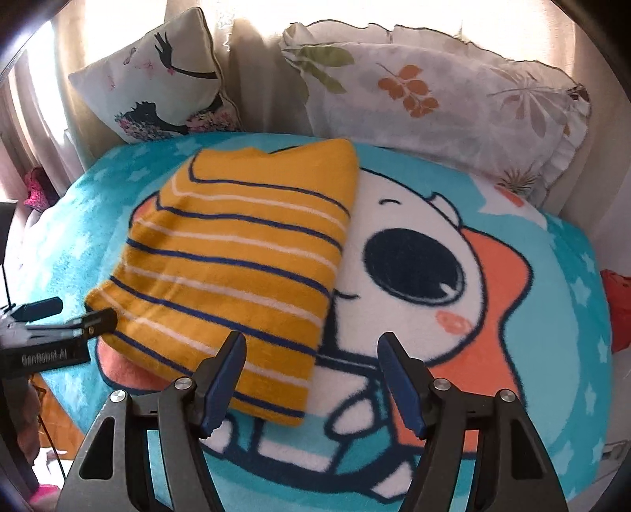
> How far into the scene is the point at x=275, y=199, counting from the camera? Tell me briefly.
That's 208 mm.
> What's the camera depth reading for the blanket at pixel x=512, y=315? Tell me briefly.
Close to 192 mm.
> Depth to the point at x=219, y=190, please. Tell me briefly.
It's roughly 210 mm from the lens.
